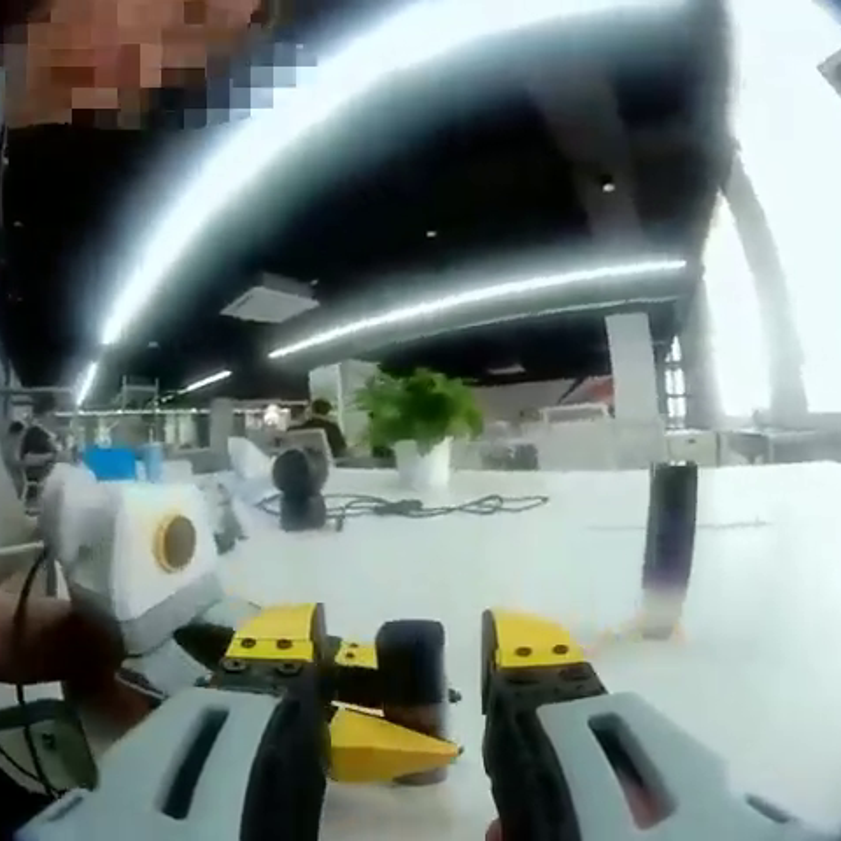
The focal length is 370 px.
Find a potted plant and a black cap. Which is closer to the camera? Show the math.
Potted plant: at (417, 410), depth ~ 88.7 cm
Black cap: at (412, 666), depth ~ 10.6 cm
Compare the depths: 10.6 < 88.7
Closer to the camera: black cap
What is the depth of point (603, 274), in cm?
329.5
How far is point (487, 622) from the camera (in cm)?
9.4
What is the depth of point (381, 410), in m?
0.897
